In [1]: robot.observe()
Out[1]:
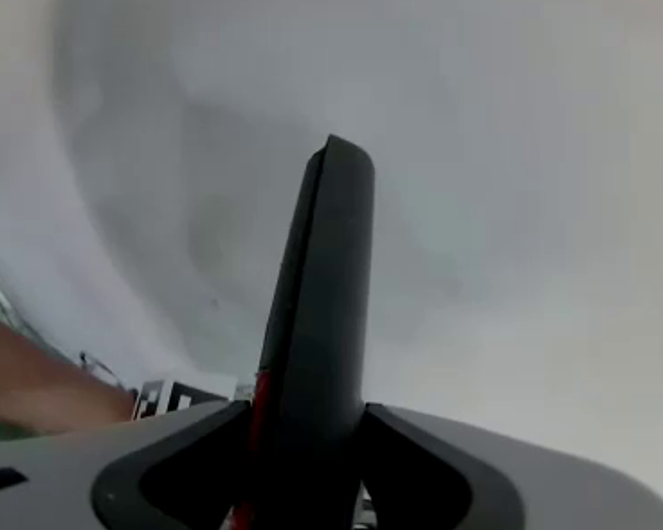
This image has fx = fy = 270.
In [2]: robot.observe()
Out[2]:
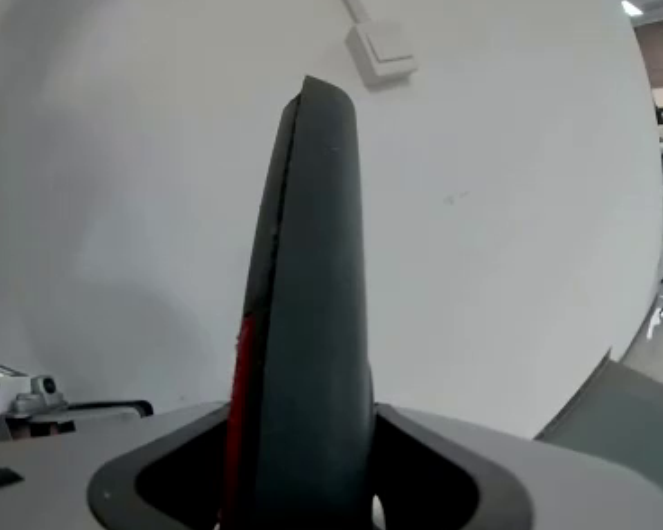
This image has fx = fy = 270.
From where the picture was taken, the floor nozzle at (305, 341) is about 8.7cm away.
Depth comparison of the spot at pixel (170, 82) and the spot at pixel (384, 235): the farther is the spot at pixel (384, 235).
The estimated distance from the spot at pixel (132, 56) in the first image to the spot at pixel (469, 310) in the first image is 44.7cm.
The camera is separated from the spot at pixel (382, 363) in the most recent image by 49.3cm.
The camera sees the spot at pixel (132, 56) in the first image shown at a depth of 20.9cm.
